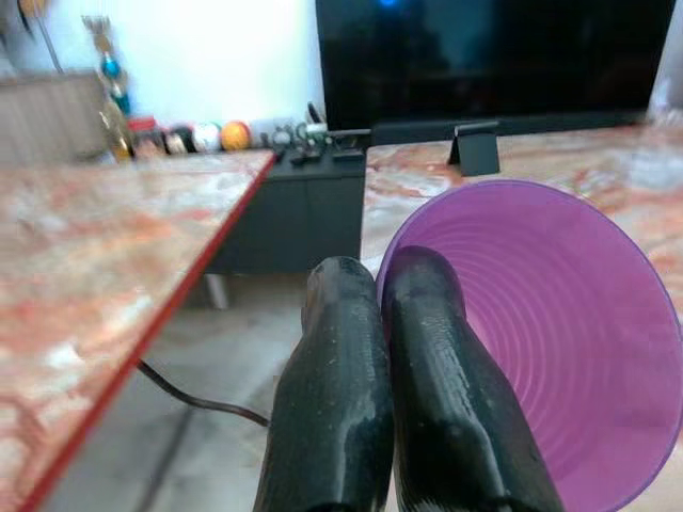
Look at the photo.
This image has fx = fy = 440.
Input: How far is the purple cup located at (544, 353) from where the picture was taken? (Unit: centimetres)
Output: 13.0 centimetres or so.
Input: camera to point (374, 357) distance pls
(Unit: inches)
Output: About 2.6 inches from the camera.
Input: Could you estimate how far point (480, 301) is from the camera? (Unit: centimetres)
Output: I'd say 14.5 centimetres.
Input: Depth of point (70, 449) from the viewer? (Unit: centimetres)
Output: I'd say 31.3 centimetres.
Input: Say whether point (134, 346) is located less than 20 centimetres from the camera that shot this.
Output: No
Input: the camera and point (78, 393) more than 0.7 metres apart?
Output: No
